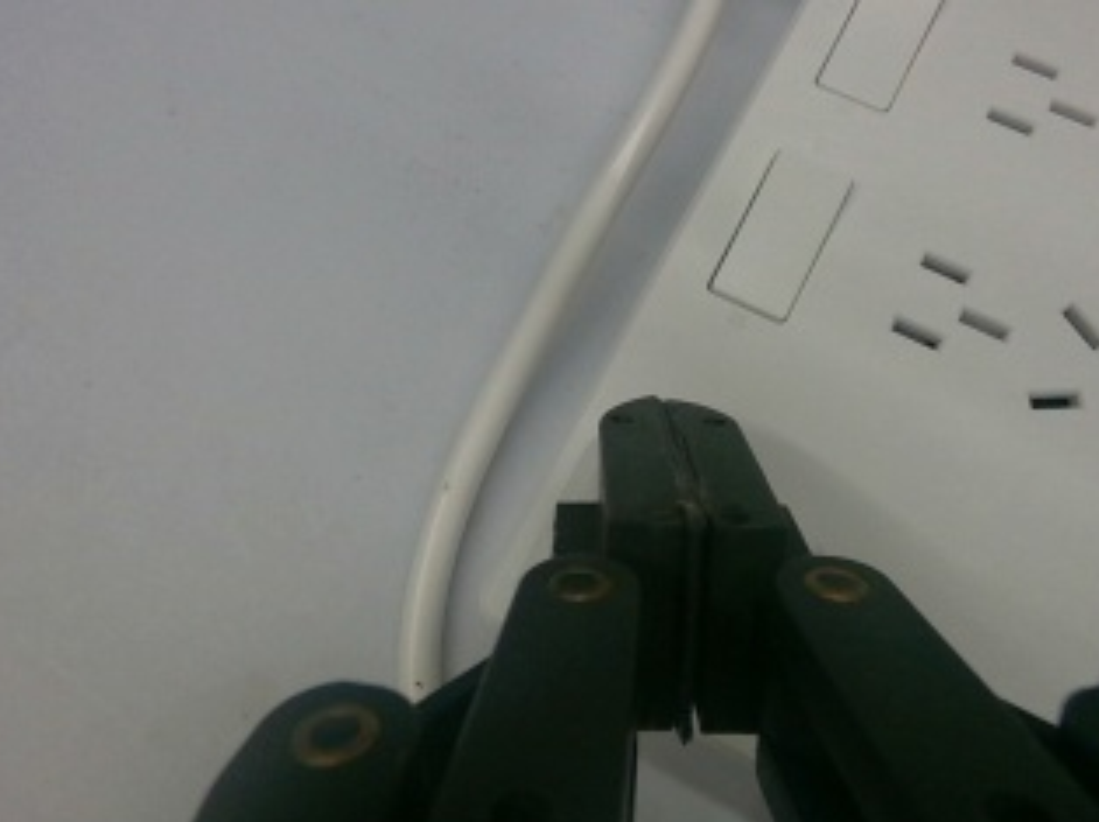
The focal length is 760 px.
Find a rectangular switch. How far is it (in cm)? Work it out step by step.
Location: (782, 232)
Edge pixels: (747, 215), (816, 251)
Span in pixels = √((816 − 747)² + (251 − 215)²) = 78 px
Actual span ≈ 1.3 cm
Distance from the camera = focal length × actual span ÷ span in pixels = 760 × 1.3 ÷ 78 = 12.7 cm
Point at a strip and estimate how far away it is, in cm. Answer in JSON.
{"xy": [971, 299], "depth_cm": 12.1}
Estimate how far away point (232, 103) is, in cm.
16.4
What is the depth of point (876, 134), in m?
0.129
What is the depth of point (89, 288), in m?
0.154
